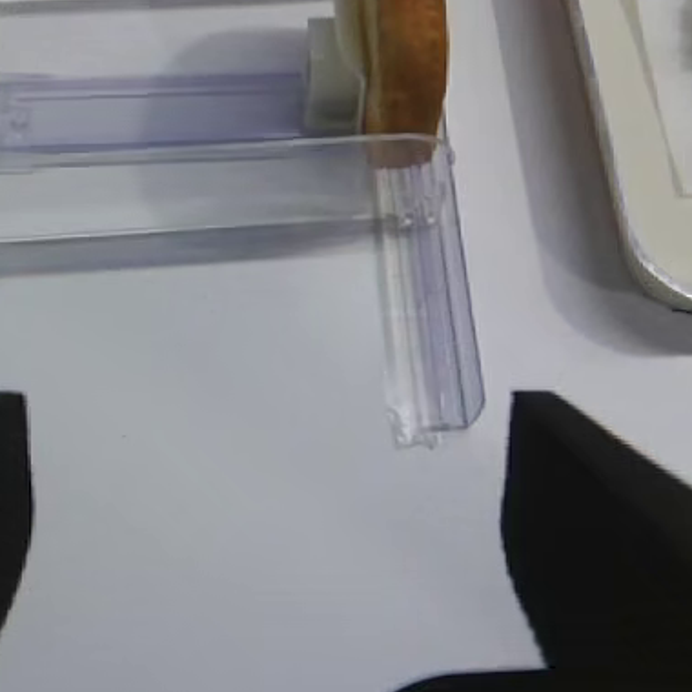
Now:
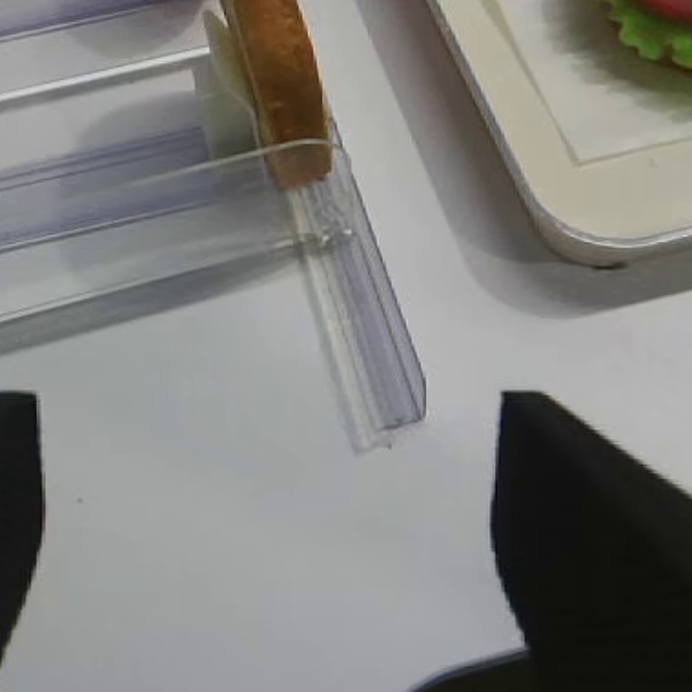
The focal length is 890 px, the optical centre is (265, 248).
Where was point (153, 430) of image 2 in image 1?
[204, 383]
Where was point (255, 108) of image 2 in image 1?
[368, 81]
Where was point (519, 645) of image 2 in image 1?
[519, 667]
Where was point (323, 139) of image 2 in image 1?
[431, 135]
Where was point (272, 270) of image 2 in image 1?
[346, 241]
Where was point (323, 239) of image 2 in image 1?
[404, 221]
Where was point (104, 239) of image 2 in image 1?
[184, 173]
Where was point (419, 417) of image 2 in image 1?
[466, 425]
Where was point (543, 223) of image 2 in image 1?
[633, 255]
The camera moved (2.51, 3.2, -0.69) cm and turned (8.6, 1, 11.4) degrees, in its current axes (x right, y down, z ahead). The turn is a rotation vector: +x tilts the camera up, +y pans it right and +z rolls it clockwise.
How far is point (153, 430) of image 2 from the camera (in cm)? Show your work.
Same point in image 1: (204, 383)
Lens distortion: small
Without the rotation = (204, 383) rotated by (-8.6, -1, -11.4) degrees = (229, 535)
Parallax in y = 535 - 430 = 105 px
Pixels from centre = 535 - 248 = 287 px
Depth = (focal length × move down - pixels from centre × move ahead) / parallax = (890 × 3.2 - 287 × (-0.69)) / 105 = (2848 - (-198.03)) / 105 = 3046.03 / 105 = 29.0 cm
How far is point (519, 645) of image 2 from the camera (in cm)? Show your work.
Same point in image 1: (519, 667)
Lens distortion: small
Without the rotation = (519, 667) rotated by (-8.6, -1, -11.4) degrees = (620, 776)
Parallax in y = 776 - 645 = 131 px
Pixels from centre = 776 - 248 = 528 px
Depth = (focal length × move down - pixels from centre × move ahead) / parallax = (890 × 3.2 - 528 × (-0.69)) / 131 = (2848 - (-364.32)) / 131 = 3212.32 / 131 = 24.5 cm
